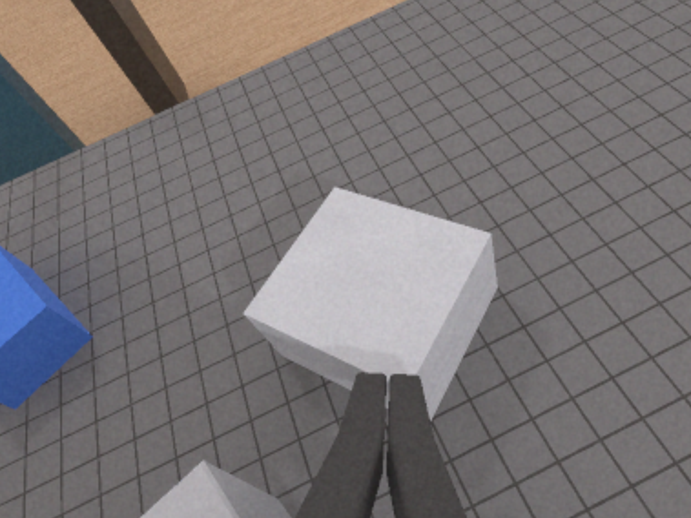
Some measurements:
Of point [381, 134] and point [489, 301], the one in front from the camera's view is point [489, 301].
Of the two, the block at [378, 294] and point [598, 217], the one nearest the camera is the block at [378, 294].
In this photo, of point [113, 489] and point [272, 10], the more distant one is point [272, 10].
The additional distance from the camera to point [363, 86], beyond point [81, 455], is 6 centimetres.
